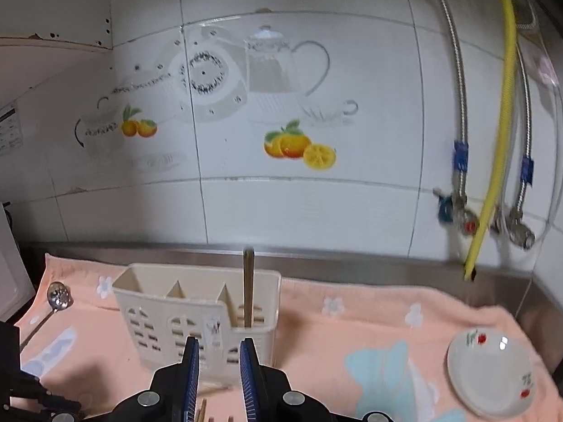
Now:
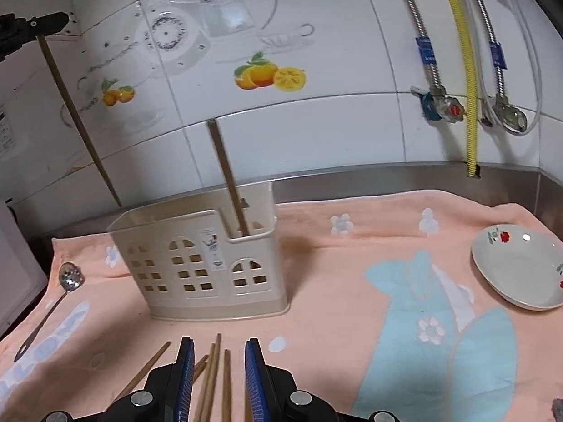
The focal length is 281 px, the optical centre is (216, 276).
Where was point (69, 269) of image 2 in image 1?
[58, 288]
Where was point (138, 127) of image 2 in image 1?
[153, 166]
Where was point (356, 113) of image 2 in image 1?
[374, 204]
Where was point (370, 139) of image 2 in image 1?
[381, 230]
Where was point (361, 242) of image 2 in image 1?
[348, 324]
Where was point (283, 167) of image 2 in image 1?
[291, 240]
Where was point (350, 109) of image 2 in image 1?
[370, 199]
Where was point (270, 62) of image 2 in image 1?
[304, 134]
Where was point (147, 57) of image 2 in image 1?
[177, 95]
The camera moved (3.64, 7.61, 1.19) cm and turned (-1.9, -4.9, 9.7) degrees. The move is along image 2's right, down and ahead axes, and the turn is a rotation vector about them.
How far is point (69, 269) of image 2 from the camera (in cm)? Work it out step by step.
Match in image 1: (58, 288)
Lens distortion: too large to triangulate
Depth ~ 54.7 cm
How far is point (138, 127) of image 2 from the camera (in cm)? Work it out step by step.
Match in image 1: (153, 166)
Lens distortion: too large to triangulate
Depth ~ 40.7 cm
